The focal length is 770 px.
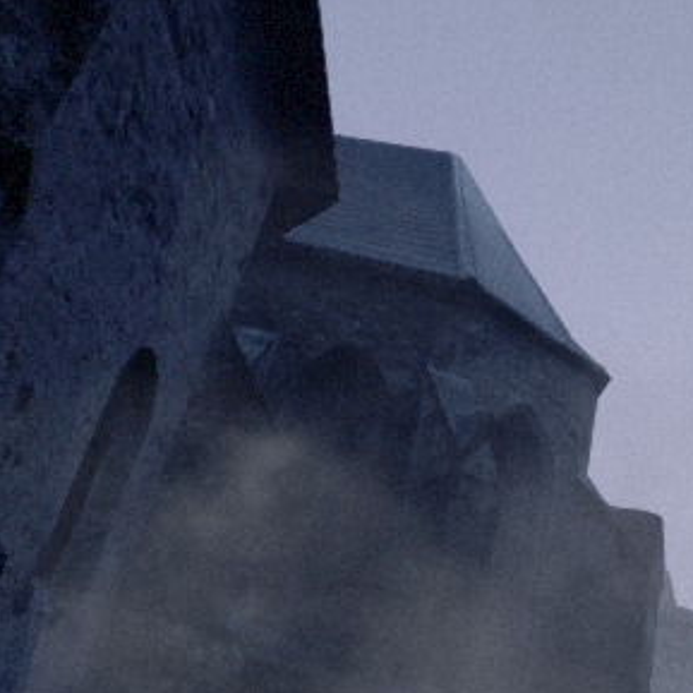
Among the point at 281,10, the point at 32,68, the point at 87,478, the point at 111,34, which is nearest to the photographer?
the point at 32,68

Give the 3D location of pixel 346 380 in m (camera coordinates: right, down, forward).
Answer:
(-0.07, 0.43, 10.58)

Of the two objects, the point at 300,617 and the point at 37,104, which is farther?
the point at 300,617

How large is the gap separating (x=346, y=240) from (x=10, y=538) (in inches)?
293

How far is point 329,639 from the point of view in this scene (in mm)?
8958

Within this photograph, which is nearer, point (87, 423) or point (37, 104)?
point (37, 104)

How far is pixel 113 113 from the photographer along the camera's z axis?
462 cm

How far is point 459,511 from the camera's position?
27.0 ft

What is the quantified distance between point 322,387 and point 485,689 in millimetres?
4130

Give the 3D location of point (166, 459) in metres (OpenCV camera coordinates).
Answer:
(-1.72, 1.05, 7.11)

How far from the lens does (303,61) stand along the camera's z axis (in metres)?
7.13

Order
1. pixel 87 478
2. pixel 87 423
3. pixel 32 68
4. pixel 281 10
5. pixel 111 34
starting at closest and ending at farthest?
pixel 32 68 → pixel 111 34 → pixel 87 423 → pixel 87 478 → pixel 281 10

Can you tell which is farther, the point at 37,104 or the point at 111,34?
the point at 111,34

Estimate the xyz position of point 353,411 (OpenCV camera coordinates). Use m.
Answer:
(0.02, 0.83, 10.38)

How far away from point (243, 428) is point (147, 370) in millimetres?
1369

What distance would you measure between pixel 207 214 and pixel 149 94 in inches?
68.6

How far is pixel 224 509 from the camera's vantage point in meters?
7.13

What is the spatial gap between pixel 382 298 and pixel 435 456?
271 cm

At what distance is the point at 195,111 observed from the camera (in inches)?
232

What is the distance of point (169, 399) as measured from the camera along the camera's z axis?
22.3ft

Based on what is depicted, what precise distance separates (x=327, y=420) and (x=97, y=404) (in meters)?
5.23

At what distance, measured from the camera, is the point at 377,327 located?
419 inches

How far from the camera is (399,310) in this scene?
10743 mm
